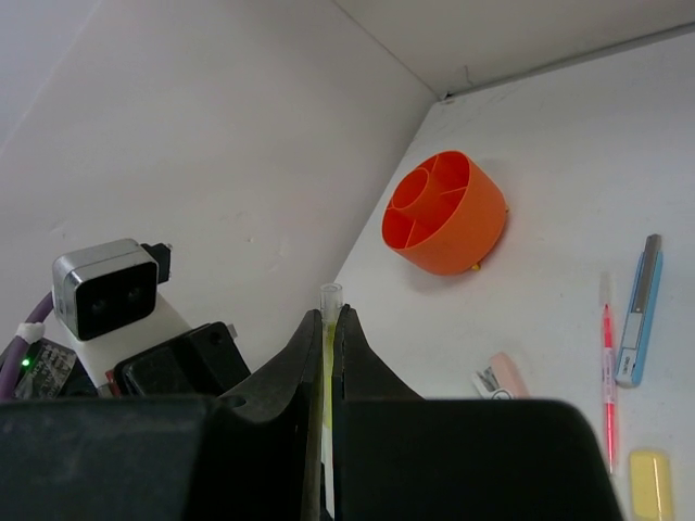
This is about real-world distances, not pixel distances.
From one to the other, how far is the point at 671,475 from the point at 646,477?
1.6 cm

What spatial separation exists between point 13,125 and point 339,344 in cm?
73.9

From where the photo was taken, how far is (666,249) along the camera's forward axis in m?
0.38

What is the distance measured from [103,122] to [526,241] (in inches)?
25.29

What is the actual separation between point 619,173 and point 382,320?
0.36m

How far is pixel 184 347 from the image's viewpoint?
0.740 ft

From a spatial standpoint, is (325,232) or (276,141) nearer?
(276,141)

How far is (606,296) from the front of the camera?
397 mm

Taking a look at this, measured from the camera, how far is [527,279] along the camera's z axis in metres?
0.48

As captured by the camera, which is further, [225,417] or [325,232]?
[325,232]

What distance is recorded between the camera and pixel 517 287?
483mm

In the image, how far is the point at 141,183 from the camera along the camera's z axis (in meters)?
0.69

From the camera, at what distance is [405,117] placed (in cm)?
88.1

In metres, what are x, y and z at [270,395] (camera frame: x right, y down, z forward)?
(-0.014, 0.024, 0.077)

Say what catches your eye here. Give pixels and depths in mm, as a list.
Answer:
- grey-blue pen (639, 308): 362 mm
- pink-grey block (501, 375): 419 mm
- pink-red pen (607, 358): 367 mm

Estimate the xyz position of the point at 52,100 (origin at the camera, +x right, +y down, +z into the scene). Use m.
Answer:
(-0.443, -0.244, 0.632)

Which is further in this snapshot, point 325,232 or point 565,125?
point 325,232

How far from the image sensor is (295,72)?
77.8 cm
